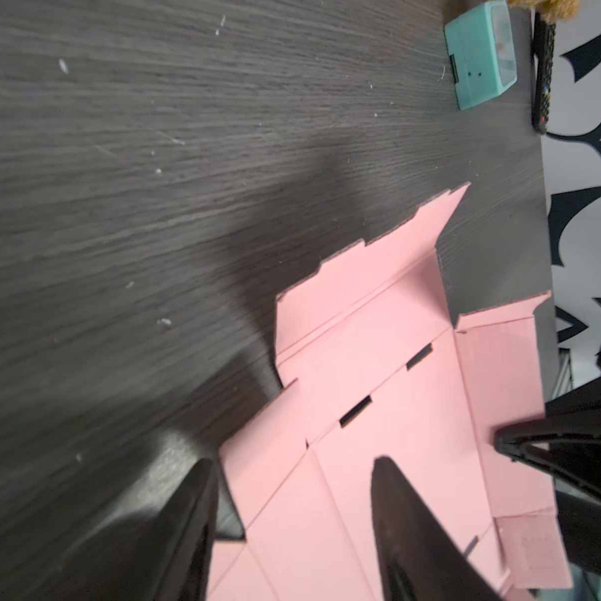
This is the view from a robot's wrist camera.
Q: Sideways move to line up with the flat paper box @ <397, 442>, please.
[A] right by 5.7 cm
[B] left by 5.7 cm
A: [A]
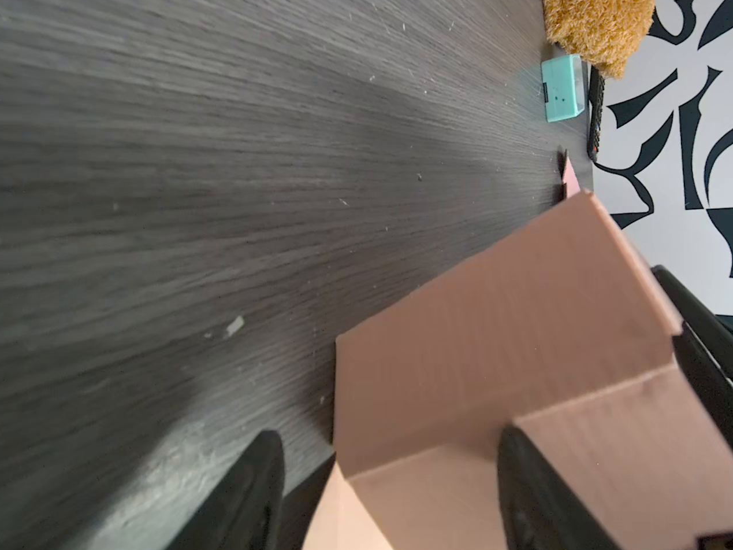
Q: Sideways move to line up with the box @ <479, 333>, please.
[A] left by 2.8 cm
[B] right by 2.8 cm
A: [B]
